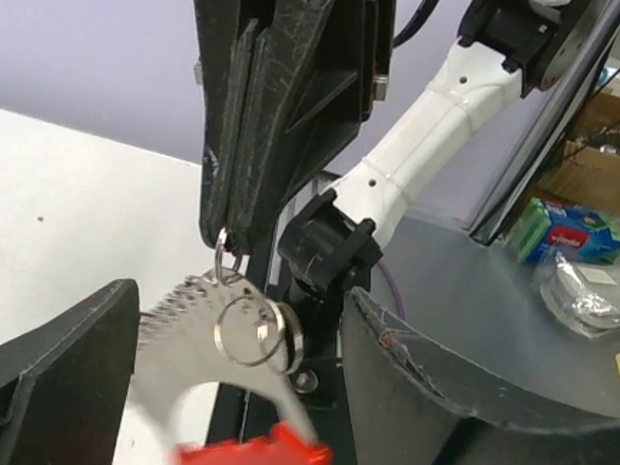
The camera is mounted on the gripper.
Of the spot at <471, 17> and the spot at <29, 35>, the camera is closer to the spot at <471, 17>.
Of the spot at <597, 329> and the spot at <16, 432>, the camera is closer to the spot at <16, 432>.
The range from the camera to the spot at <325, 302> is 54.3 centimetres.
